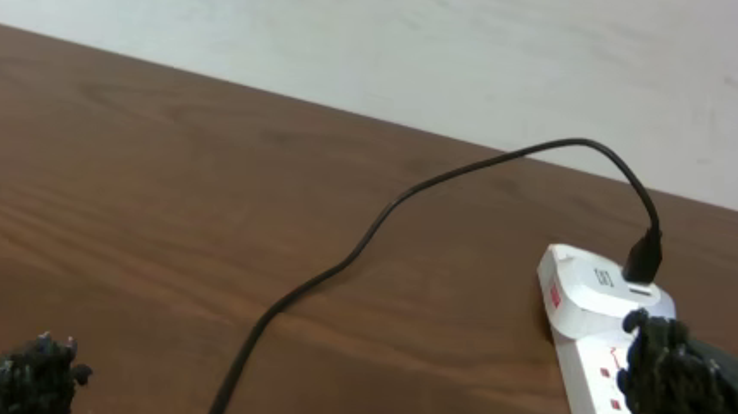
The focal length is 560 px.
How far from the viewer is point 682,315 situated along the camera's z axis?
0.428 meters

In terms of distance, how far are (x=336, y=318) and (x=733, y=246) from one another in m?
0.402

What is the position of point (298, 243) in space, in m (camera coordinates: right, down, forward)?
(-0.051, 0.026, 0.399)

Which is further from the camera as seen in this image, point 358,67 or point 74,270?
point 358,67

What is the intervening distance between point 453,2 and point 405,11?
0.047m

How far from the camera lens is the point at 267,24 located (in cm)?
57.1

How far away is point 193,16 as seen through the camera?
1.889 feet

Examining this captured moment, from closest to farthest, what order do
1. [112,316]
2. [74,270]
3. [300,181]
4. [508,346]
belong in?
1. [112,316]
2. [74,270]
3. [508,346]
4. [300,181]

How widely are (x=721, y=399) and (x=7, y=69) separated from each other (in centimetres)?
62.5

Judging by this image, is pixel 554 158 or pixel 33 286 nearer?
pixel 33 286

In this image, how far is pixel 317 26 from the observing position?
0.566 m

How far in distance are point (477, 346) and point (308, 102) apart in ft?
1.154

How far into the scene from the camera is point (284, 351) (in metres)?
0.316

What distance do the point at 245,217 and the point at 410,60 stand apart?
0.866 ft

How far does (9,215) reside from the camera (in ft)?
1.167

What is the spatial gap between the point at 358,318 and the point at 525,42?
0.349m

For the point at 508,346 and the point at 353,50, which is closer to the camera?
the point at 508,346

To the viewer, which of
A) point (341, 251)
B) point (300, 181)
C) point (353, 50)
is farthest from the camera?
point (353, 50)

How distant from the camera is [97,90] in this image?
1.728ft

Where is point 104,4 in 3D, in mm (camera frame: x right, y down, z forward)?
(-290, -222, 581)

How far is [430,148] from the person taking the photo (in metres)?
0.577

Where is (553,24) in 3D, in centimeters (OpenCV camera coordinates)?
(17.8, -17.7, 54.4)

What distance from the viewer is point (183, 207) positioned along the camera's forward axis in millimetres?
404
